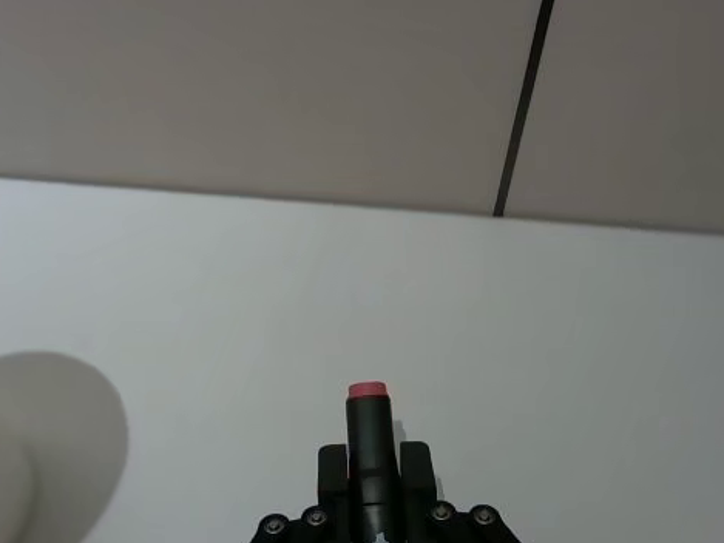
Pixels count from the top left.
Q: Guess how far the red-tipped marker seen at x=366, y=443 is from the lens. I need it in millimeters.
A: Somewhere near 166 mm.
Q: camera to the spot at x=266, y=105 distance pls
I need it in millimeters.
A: 261 mm, roughly.
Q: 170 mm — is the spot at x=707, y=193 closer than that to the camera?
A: no
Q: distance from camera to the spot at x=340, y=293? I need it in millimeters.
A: It's roughly 267 mm from the lens.
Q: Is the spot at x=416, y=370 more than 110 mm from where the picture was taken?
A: yes
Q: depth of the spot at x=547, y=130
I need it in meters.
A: About 0.250 m from the camera.
